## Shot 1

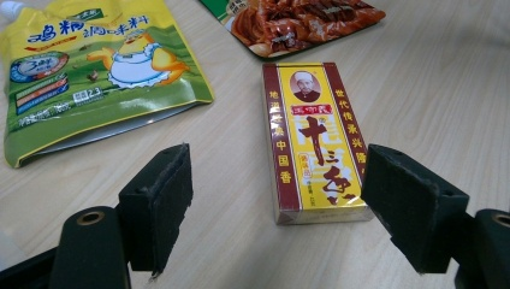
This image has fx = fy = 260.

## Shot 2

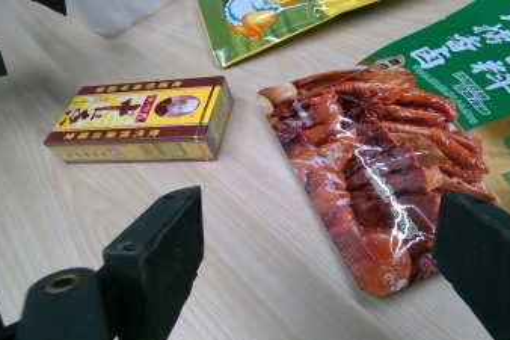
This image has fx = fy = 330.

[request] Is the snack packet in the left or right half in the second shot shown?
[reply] right
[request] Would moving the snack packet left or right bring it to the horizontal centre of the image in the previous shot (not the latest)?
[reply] right
